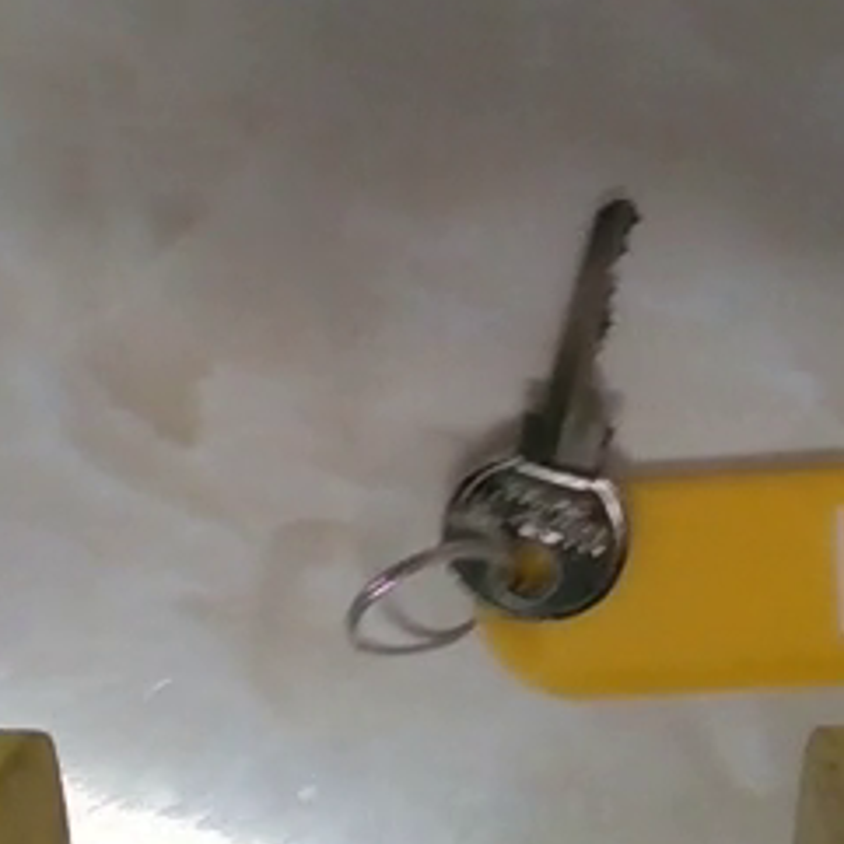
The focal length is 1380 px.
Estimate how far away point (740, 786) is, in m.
0.144
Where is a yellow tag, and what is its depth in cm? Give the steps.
Position in the image: (786, 572)
Opposite edges: (714, 466), (728, 686)
Size in pixels = √((728 - 714)² + (686 - 466)²) = 220 px
Physical size ≈ 2.3 cm
Distance = focal length · physical size / size in pixels = 1380 · 2.3 / 220 = 14.4 cm
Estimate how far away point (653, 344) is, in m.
0.136
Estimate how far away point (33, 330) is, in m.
0.138
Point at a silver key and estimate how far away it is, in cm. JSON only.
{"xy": [544, 502], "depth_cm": 13.7}
